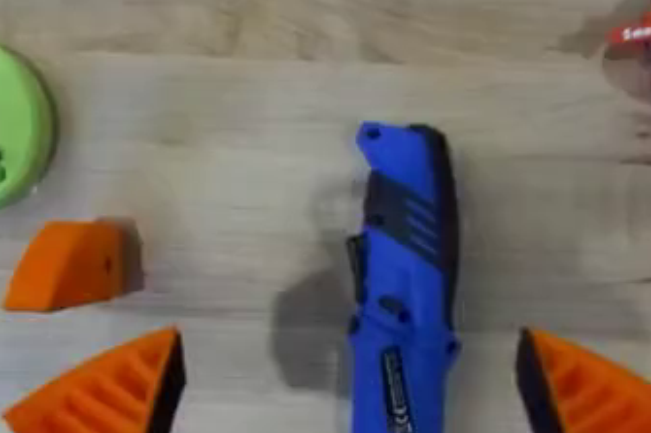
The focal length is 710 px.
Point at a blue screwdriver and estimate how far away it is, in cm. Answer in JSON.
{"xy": [403, 350], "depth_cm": 33.8}
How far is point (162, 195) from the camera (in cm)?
37.5
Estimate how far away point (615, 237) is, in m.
0.369
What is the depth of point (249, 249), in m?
0.377
